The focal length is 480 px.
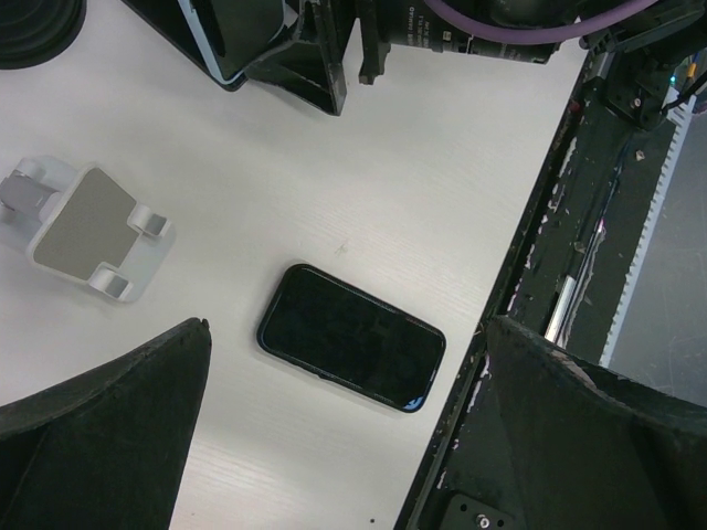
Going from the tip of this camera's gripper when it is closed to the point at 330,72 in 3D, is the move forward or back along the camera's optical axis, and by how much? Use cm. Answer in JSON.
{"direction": "forward", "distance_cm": 14.4}

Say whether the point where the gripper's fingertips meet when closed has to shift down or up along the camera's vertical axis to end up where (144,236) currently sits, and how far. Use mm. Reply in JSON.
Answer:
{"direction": "up", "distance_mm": 39}

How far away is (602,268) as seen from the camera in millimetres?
473

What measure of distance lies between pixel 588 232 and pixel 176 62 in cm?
40.6

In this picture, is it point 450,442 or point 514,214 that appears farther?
point 514,214

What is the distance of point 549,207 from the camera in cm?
46.3

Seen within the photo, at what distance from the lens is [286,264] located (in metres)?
0.38

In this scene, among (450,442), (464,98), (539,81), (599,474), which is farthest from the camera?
(539,81)

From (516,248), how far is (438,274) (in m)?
0.09

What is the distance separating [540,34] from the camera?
0.807 feet

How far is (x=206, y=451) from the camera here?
0.35 m

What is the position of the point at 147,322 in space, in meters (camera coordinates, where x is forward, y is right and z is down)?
(0.349, -0.151, 0.043)

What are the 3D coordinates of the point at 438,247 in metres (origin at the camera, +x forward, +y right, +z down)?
(0.424, 0.075, -0.015)

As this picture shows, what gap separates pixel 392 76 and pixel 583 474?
39.6cm

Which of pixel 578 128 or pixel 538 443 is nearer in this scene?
pixel 538 443

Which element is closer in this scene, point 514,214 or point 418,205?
point 418,205

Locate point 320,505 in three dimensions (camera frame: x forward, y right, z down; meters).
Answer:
(0.375, -0.026, 0.190)

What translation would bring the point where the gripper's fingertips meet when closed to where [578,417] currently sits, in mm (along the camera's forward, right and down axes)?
(-59, 44, 10)

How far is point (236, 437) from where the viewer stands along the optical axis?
14.19 inches

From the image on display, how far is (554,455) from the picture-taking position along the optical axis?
10.0 cm

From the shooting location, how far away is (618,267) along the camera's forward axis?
479mm

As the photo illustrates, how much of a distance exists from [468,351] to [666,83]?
0.37 m

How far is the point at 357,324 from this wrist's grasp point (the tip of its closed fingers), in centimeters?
23.9

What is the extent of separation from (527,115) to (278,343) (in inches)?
12.71

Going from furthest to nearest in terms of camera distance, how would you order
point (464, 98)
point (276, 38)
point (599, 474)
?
point (464, 98), point (276, 38), point (599, 474)

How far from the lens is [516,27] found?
24.9 centimetres

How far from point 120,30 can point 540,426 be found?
15.69 inches
